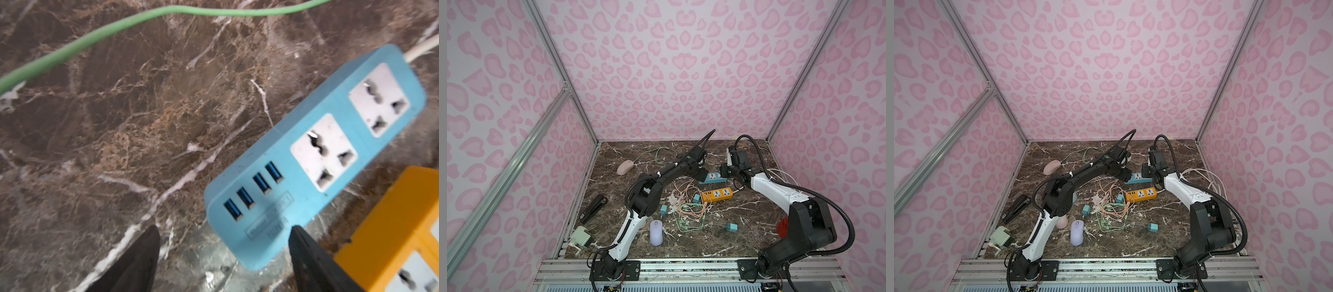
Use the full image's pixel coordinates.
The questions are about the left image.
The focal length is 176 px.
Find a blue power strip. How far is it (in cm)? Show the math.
Pixel: (313, 158)
Edge pixels: (222, 239), (404, 60)
Size in the image = √((404 − 222)² + (239 − 60)²) = 255 px
True size ≈ 15.8 cm
Depth = focal length × true size / size in the image = 176 × 15.8 / 255 = 10.9 cm
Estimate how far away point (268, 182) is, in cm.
10.4
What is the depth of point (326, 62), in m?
0.141
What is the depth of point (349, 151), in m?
0.110
